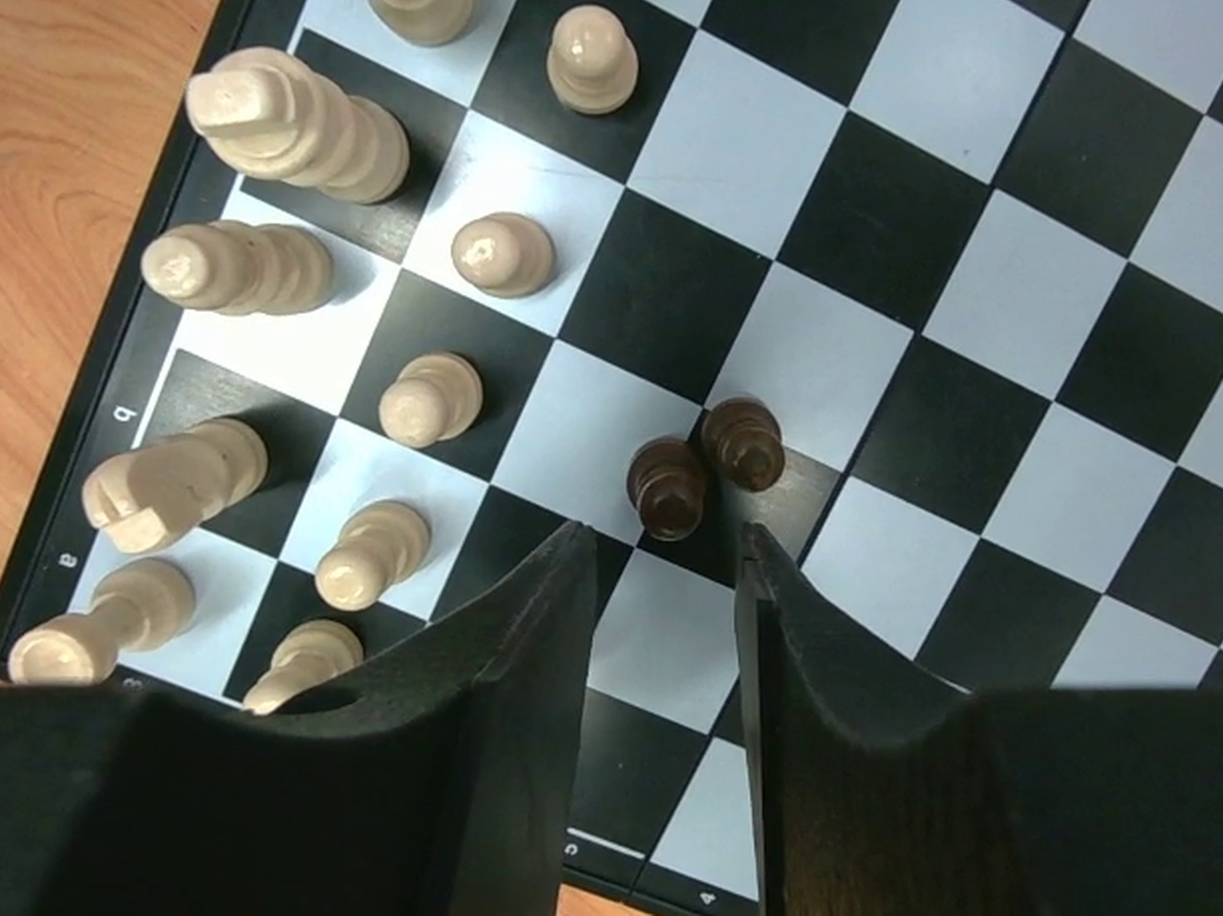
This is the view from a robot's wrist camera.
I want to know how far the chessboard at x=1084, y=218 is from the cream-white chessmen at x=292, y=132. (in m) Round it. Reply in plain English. The vector from the chessboard at x=1084, y=218 to the cream-white chessmen at x=292, y=132 has a length of 0.14 metres.
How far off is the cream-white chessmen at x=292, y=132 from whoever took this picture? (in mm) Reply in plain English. The range from the camera to the cream-white chessmen at x=292, y=132 is 111 millimetres.
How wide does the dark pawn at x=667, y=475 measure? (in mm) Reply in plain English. A gripper closing on the dark pawn at x=667, y=475 needs an opening of about 15 millimetres.
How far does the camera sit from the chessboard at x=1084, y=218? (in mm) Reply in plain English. Looking through the camera, the chessboard at x=1084, y=218 is about 169 millimetres away.
